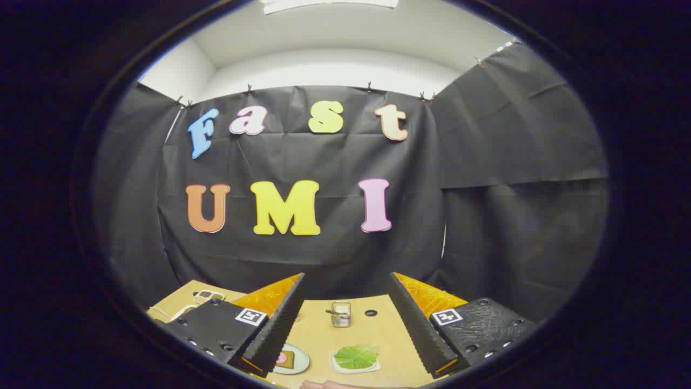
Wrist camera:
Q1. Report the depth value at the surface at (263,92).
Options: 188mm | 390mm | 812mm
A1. 812mm

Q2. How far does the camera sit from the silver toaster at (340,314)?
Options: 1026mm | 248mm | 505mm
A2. 505mm

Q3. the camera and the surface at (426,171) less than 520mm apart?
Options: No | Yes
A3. No

